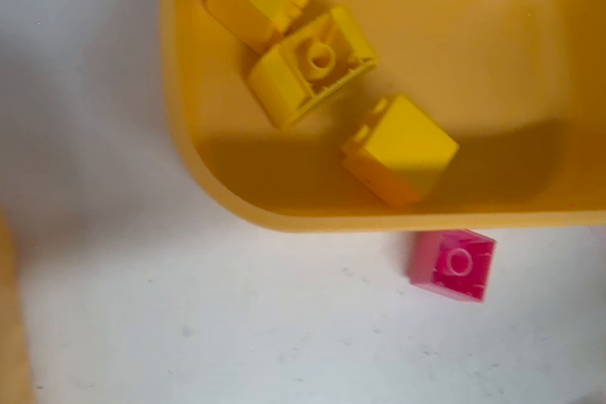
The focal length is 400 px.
(1) If you convert top-origin pixel y to y-up coordinates using y' = height - y, which has the smaller y', the yellow block at 399,151 or the small pink studded plastic cube at 451,260?
Solution: the small pink studded plastic cube
(2) If the yellow block at 399,151 is the target, which direction of camera turn would worsen the aim, left or right?
Solution: left
(3) Which half of a non-mirrored copy of this photo contains the yellow block at 399,151, left or right?
Solution: right
